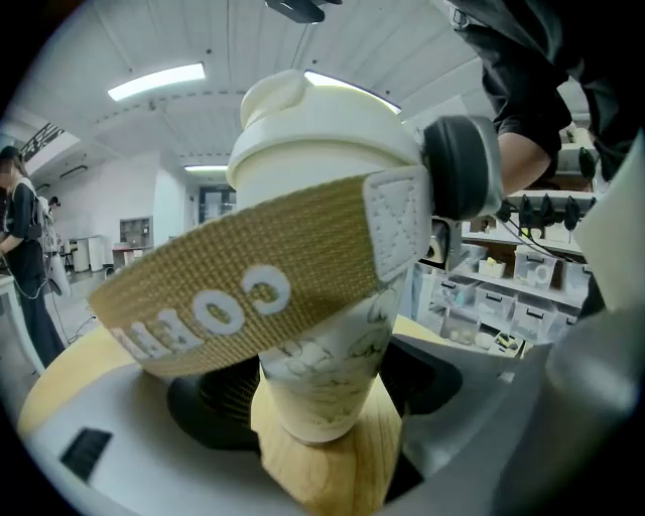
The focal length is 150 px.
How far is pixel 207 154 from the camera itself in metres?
2.847

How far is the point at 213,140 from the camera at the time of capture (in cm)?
235.1

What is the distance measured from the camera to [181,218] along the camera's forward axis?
3.355 metres

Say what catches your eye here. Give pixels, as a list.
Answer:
- bottle (328, 367)
